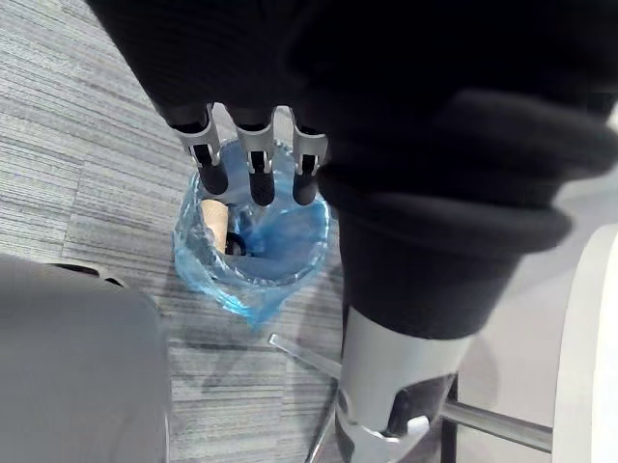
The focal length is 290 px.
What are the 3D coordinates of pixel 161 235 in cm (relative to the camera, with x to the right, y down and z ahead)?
(-29.4, -1.0, 55.7)

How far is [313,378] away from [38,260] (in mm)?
584

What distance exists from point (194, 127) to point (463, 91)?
0.386 feet

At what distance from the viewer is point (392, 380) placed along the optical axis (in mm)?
66

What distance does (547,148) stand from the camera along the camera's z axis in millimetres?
48

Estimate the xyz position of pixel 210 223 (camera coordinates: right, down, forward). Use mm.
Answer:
(-215, -36, 597)

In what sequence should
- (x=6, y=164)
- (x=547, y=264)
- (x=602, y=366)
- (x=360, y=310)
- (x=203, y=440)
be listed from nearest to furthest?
(x=360, y=310) → (x=602, y=366) → (x=6, y=164) → (x=203, y=440) → (x=547, y=264)

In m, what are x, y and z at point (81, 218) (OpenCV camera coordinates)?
(-0.394, -0.038, 0.492)

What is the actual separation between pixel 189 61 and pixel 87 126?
594 millimetres

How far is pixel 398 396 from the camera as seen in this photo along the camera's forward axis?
0.07 metres

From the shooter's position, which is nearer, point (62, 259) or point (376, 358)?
point (376, 358)

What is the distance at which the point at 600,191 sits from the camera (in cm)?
79.4

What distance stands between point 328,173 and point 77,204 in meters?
0.59

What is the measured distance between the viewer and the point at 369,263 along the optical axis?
5.9 centimetres

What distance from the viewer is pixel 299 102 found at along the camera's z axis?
0.07 m

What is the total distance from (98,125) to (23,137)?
106 mm

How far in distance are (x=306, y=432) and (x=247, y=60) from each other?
0.79 meters

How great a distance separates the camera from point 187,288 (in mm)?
576

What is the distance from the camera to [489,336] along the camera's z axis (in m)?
0.98

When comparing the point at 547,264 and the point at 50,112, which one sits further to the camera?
the point at 547,264

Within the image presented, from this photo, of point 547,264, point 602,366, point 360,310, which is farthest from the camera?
point 547,264

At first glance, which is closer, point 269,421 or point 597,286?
point 597,286

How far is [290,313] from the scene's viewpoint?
69.5 centimetres
